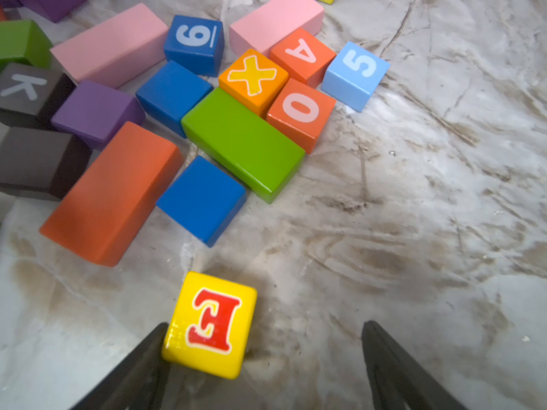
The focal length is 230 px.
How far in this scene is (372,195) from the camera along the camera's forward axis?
12.8cm

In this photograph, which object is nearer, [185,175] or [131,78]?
[185,175]

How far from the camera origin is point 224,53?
0.502 ft

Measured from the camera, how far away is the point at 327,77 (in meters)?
0.139

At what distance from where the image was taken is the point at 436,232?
0.124 m

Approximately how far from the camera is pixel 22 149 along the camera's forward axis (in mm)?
103

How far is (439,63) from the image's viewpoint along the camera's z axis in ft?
0.547

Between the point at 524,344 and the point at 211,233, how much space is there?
0.152m

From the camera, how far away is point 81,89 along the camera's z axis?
0.116m

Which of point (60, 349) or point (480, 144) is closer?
point (60, 349)

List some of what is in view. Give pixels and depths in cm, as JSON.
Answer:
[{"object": "block", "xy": [301, 53], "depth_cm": 13.8}]

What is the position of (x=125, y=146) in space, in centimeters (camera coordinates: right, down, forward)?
(-7.1, -2.6, 10.8)

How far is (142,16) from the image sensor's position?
13.7 centimetres

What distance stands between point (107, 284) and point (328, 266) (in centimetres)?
10.2

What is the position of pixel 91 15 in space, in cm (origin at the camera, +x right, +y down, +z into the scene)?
(-12.5, -12.2, 15.4)

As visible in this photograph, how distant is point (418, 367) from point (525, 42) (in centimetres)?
24.9

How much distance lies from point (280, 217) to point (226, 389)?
7.3 cm

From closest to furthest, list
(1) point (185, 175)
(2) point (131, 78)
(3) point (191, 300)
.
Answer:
(3) point (191, 300) → (1) point (185, 175) → (2) point (131, 78)
